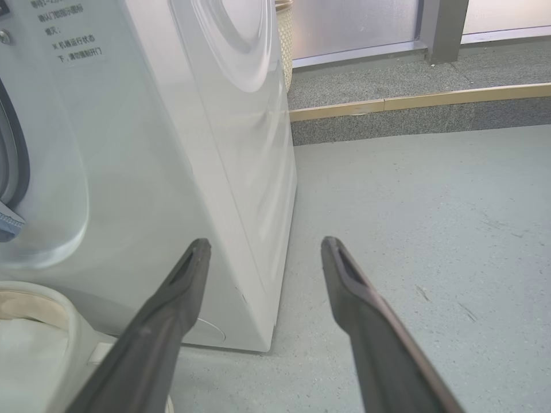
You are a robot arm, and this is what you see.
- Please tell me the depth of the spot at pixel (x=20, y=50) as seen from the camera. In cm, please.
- Its depth is about 16.1 cm.
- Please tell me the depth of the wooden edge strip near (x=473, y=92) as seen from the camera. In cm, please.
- Its depth is about 69.8 cm.
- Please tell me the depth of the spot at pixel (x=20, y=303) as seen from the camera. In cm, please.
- Its depth is about 36.7 cm.
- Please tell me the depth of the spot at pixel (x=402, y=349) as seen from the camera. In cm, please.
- Its depth is about 6.6 cm.
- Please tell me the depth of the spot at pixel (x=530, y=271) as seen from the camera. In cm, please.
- Its depth is about 46.1 cm.
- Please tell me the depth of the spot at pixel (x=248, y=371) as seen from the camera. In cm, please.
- Its depth is about 41.9 cm.
